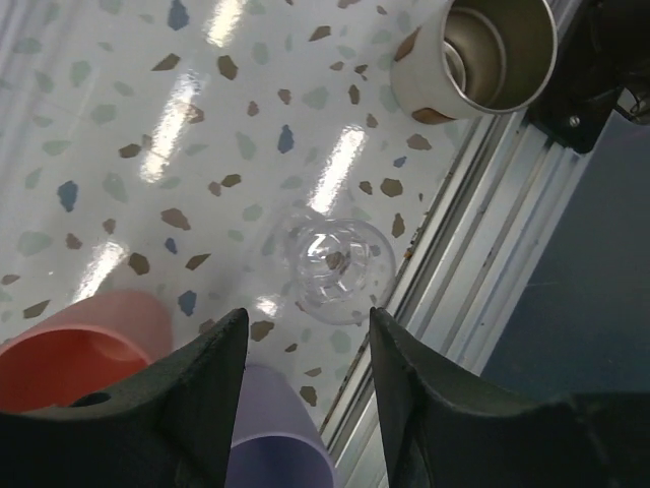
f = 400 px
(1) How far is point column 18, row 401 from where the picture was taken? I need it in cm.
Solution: 18.5 centimetres
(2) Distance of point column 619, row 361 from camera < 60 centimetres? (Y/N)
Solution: Y
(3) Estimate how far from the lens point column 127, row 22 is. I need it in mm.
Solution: 246 millimetres
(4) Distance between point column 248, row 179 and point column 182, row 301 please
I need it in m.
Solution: 0.098 metres
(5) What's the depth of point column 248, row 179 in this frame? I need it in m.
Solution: 0.280 metres
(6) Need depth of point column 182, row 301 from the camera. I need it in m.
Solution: 0.280 metres
